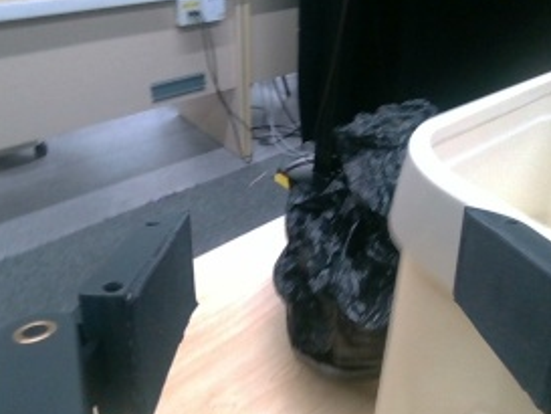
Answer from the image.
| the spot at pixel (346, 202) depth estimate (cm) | 37.0 |
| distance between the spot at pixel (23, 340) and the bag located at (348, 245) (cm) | 28.8 |
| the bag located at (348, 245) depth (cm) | 33.6 |
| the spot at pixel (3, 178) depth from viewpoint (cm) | 170.3 |
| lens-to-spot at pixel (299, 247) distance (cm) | 37.5 |
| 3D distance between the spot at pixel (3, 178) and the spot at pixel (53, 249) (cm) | 52.5 |
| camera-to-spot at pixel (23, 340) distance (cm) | 6.3 |
